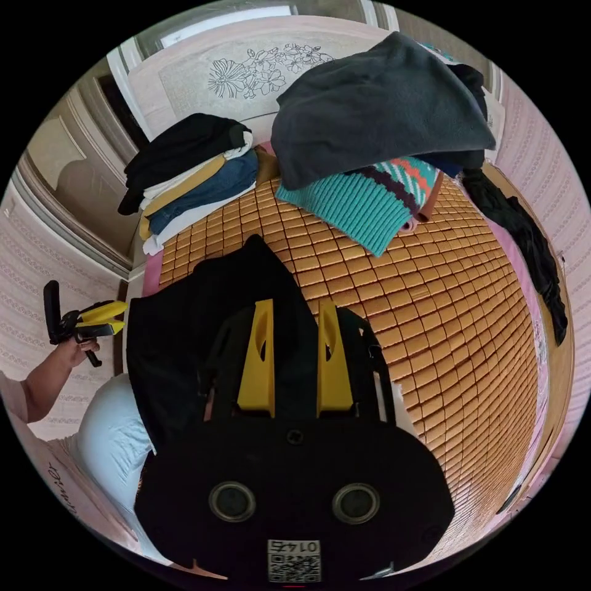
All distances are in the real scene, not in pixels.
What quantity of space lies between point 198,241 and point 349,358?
335 mm

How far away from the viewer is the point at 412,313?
20.4 cm

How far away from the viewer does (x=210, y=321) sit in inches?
8.93

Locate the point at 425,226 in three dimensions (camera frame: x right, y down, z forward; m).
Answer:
(0.237, -0.137, 0.246)

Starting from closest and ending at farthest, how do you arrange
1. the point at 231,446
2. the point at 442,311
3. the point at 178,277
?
the point at 231,446, the point at 442,311, the point at 178,277

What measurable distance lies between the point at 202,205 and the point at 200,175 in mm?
67

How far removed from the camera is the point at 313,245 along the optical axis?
25.3cm

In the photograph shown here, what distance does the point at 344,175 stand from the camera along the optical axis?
0.194m

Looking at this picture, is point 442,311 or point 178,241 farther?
point 178,241

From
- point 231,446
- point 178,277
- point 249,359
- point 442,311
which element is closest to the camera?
point 231,446

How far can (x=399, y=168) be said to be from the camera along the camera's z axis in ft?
0.496

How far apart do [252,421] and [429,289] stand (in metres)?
0.273

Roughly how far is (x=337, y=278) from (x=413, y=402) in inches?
7.76

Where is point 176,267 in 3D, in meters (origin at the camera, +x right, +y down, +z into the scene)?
(-0.229, -0.065, 0.279)

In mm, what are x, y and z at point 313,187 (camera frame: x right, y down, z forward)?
(25, -171, 225)

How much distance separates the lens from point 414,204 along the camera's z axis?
170 mm

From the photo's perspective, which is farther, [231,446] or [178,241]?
[178,241]

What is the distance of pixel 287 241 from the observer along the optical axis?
262 mm

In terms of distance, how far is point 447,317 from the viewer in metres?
0.195

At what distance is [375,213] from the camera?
19.5 cm

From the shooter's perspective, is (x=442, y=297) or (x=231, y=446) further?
(x=442, y=297)

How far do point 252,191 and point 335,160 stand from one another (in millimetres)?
213
